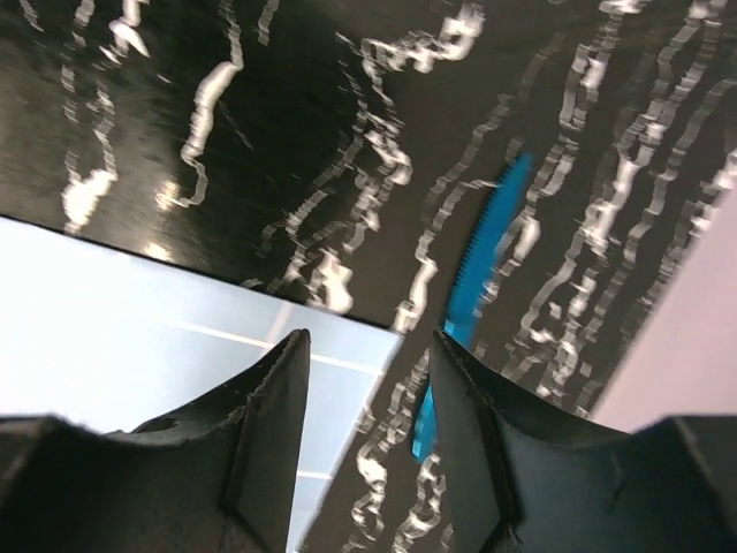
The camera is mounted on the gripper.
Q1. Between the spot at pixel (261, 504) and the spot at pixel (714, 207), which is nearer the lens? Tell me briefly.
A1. Going with the spot at pixel (261, 504).

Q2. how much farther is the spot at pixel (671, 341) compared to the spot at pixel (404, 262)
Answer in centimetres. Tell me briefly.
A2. Approximately 11.0 centimetres.

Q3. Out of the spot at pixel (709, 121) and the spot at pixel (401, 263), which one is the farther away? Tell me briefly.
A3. The spot at pixel (709, 121).

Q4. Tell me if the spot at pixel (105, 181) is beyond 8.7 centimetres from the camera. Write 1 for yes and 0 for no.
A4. 1

